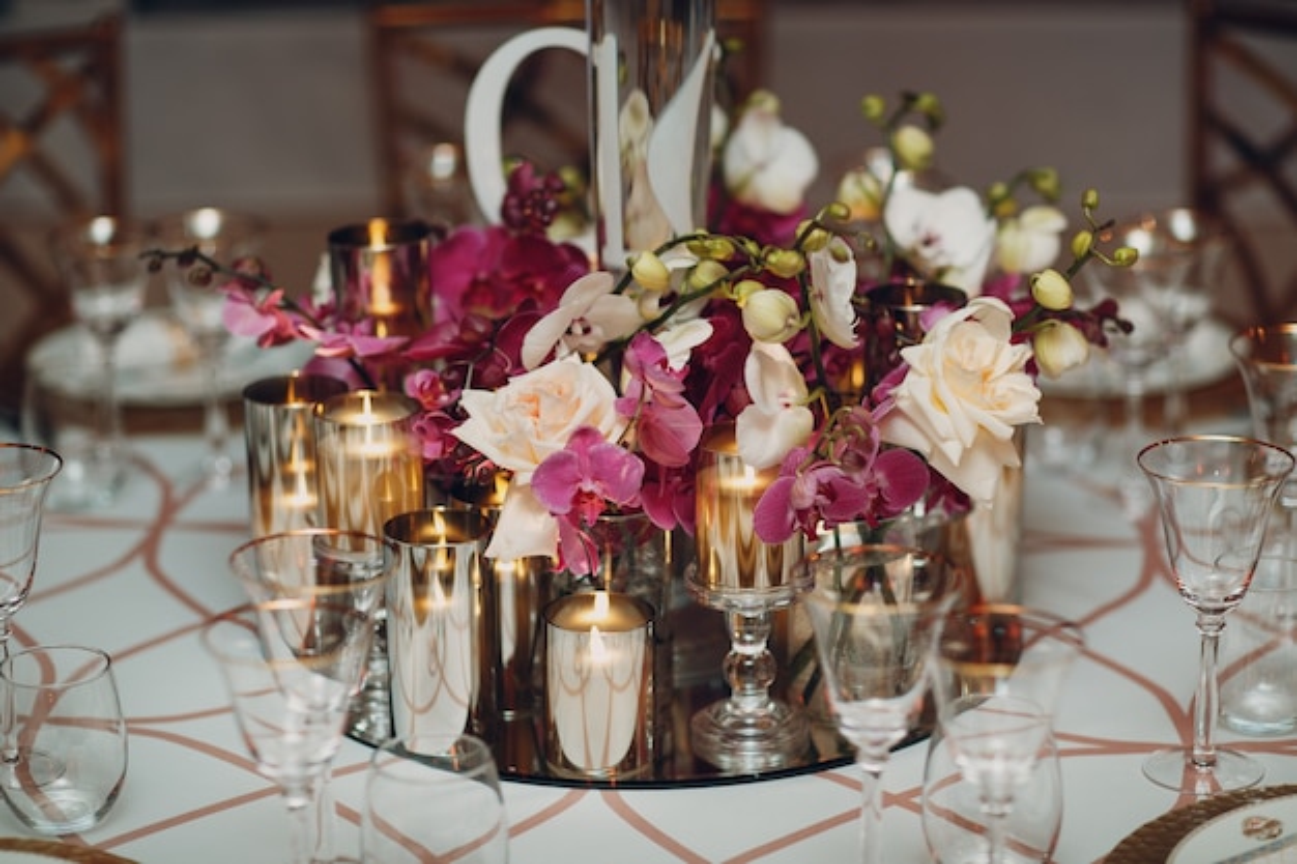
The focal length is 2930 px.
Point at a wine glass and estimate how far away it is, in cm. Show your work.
Position in the image: (1213, 572)
Opposite edges: (1200, 792), (1217, 436)
Apparent size = sqrt((1217 - 1200)^2 + (792 - 436)^2) = 356 px
True size: about 19.3 cm
Distance from the camera = focal length * true size / apparent size = 2930 * 19.3 / 356 = 158.8 cm
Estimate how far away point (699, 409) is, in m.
1.663
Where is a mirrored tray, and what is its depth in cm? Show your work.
Position in the image: (686, 697)
Opposite edges: (355, 738), (927, 722)
Apparent size = sqrt((927 - 355)^2 + (738 - 722)^2) = 572 px
True size: about 32.9 cm
Distance from the camera = focal length * true size / apparent size = 2930 * 32.9 / 572 = 168.5 cm
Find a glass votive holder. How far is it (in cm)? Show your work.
Position in the image: (438, 622)
Opposite edges: (436, 734), (438, 508)
Apparent size = sqrt((438 - 436)^2 + (734 - 508)^2) = 226 px
True size: about 12.5 cm
Distance from the camera = focal length * true size / apparent size = 2930 * 12.5 / 226 = 162.1 cm
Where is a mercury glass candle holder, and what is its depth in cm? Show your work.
Position in the image: (744, 610)
Opposite edges: (728, 427), (757, 767)
Apparent size = sqrt((757 - 728)^2 + (767 - 427)^2) = 341 px
True size: about 19.0 cm
Distance from the camera = focal length * true size / apparent size = 2930 * 19.0 / 341 = 163.3 cm
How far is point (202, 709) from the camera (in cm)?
173.3
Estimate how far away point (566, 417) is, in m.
1.591
